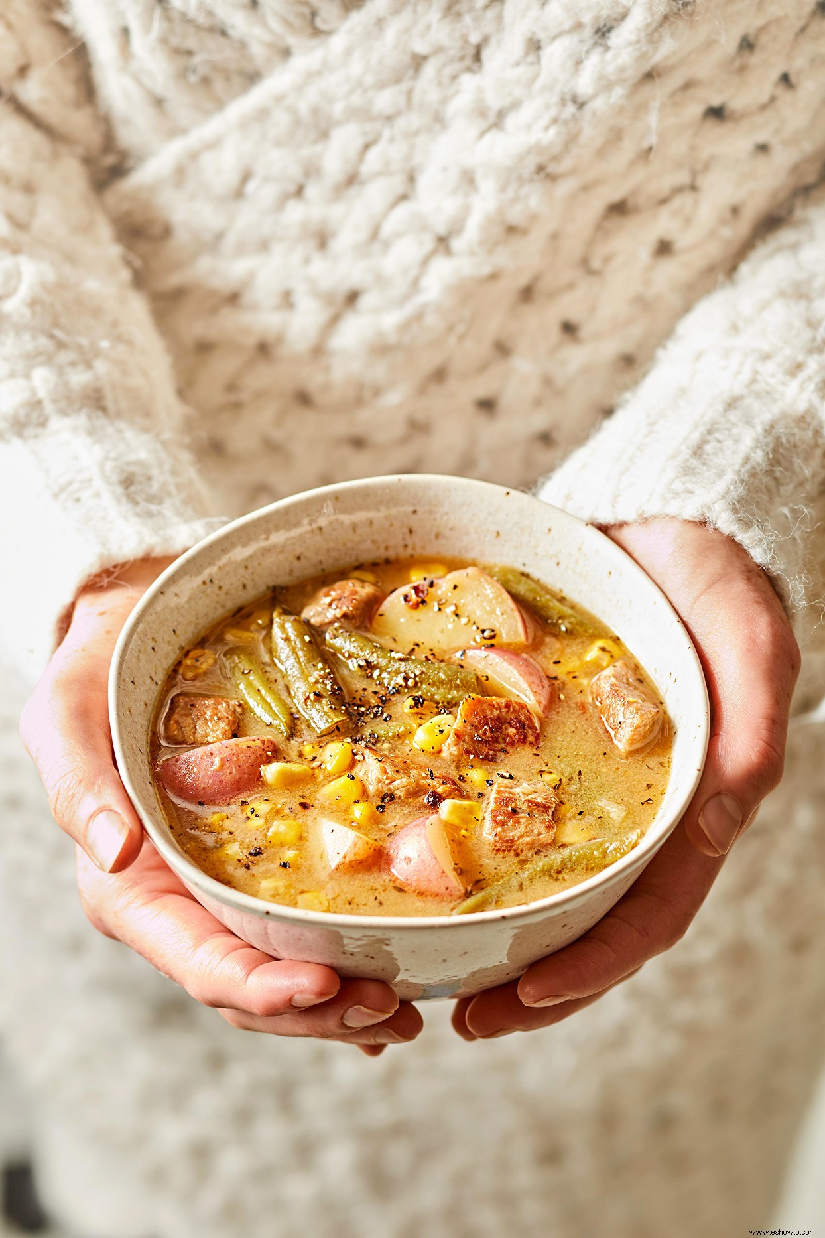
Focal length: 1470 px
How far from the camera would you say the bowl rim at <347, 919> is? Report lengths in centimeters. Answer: 33.0 centimeters or so.
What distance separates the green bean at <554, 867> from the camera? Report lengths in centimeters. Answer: I'd say 37.0 centimeters.
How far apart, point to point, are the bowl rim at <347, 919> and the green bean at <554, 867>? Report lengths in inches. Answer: About 2.5 inches, straight-line.
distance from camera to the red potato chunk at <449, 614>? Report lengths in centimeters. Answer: About 43.6 centimeters from the camera.
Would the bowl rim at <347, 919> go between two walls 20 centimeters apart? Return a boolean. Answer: true
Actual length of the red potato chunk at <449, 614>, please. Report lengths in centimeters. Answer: 4.3 centimeters, roughly.
